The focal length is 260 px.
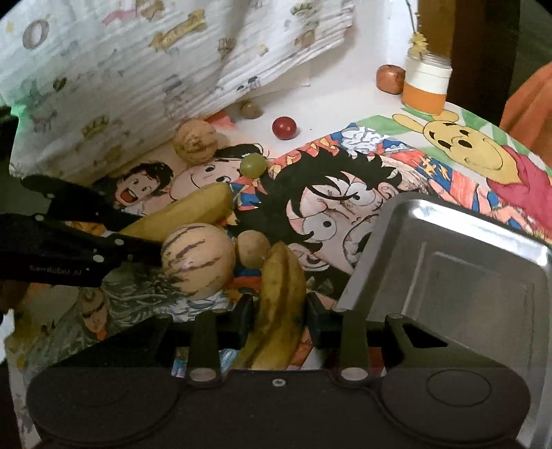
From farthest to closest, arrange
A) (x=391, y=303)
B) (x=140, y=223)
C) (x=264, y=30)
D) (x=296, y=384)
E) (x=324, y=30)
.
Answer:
(x=324, y=30) > (x=264, y=30) > (x=140, y=223) > (x=391, y=303) > (x=296, y=384)

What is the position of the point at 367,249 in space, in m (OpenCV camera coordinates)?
(0.065, 0.008, 0.182)

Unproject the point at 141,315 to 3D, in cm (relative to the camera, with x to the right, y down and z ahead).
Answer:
(-10.3, 5.8, 16.9)

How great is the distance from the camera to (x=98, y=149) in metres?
0.236

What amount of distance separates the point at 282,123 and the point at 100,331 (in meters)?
0.290

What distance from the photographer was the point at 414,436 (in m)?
0.034

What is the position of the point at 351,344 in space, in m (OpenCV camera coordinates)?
(0.021, 0.031, 0.069)

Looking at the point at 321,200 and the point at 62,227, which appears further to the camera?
the point at 321,200

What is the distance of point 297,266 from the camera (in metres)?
0.153

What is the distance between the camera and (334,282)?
7.09 inches

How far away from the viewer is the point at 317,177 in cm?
25.3

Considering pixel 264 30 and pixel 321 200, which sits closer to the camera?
pixel 321 200

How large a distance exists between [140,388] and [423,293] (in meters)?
0.178

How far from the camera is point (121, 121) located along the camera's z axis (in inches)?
9.27

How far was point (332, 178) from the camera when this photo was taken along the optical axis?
9.91 inches

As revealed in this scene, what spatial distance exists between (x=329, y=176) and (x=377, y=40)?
0.379m

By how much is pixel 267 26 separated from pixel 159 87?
0.533 feet

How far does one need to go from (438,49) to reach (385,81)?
5.33 inches

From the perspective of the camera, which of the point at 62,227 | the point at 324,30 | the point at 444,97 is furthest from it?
the point at 444,97

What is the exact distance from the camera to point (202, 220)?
0.198 meters

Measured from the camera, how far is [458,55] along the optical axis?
0.315 metres

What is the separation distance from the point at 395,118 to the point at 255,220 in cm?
28.2

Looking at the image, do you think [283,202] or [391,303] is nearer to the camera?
[391,303]
